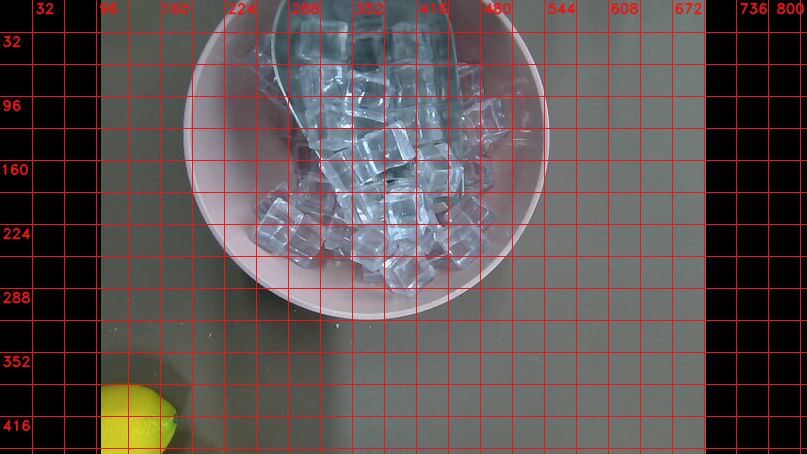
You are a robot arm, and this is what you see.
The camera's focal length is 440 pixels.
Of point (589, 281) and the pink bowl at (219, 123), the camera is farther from point (589, 281).
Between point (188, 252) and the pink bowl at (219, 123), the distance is 12.6 cm.
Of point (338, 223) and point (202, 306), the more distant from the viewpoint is point (202, 306).
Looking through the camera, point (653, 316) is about 34.7 cm away.
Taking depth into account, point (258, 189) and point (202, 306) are 11.5 cm apart.
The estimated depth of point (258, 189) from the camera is 29.3 cm.
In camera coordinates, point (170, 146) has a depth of 33.3 cm.
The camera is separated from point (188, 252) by 33.7 cm.
